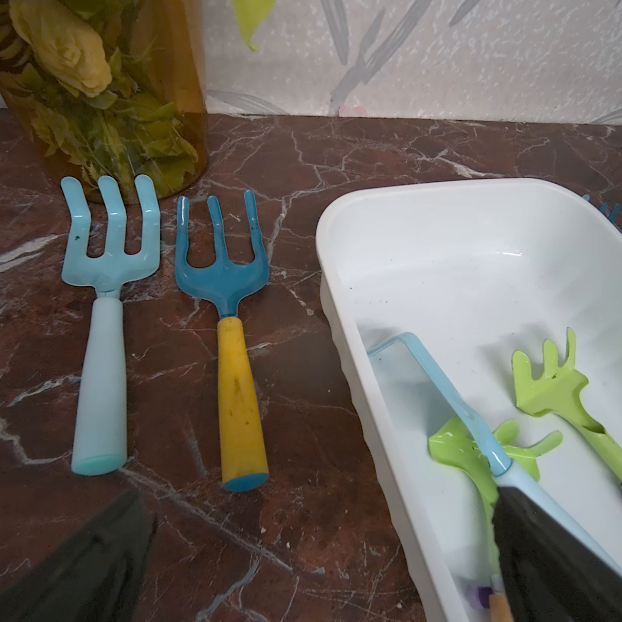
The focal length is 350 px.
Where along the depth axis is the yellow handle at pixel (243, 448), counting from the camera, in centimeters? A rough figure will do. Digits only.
19
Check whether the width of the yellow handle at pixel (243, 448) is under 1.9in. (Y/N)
Y
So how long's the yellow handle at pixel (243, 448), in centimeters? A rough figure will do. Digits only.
10
